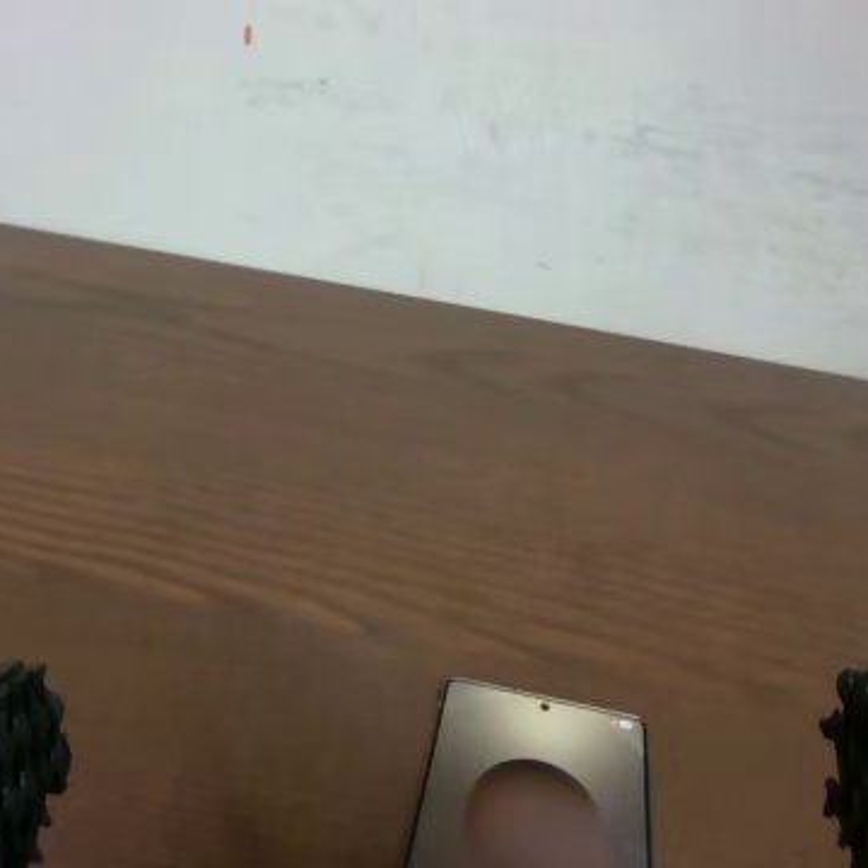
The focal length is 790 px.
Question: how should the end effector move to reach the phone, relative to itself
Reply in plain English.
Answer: Measured from the fingertips in the gripper frame, the phone lies 2.4 cm right, 15.6 cm down and 12.5 cm forward.

